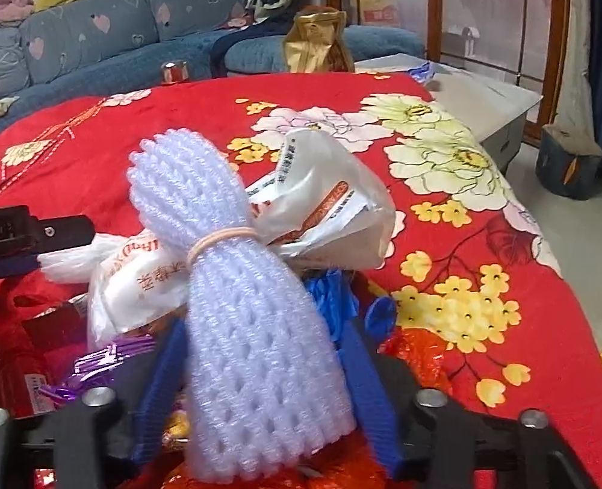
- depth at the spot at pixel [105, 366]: 11.7 centimeters.
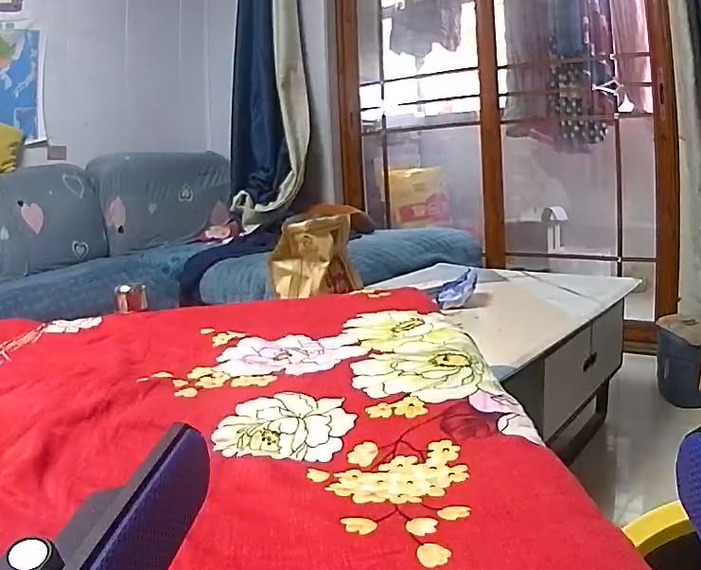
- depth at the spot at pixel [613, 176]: 223.1 centimeters.
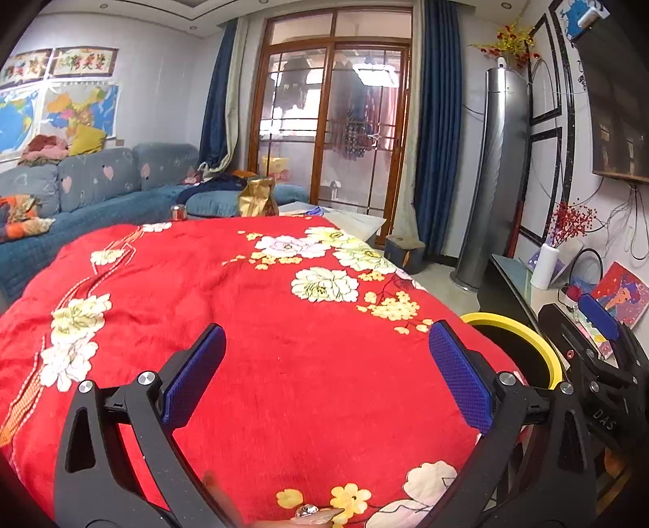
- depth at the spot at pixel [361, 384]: 22.6 centimeters.
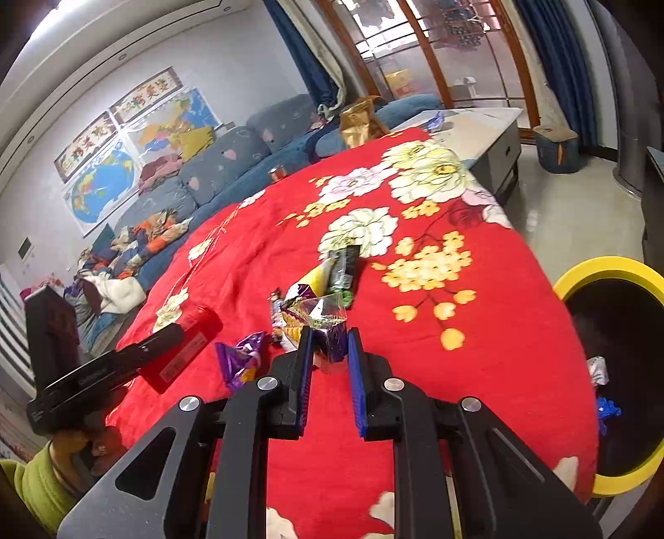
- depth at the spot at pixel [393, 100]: 216.2 centimeters.
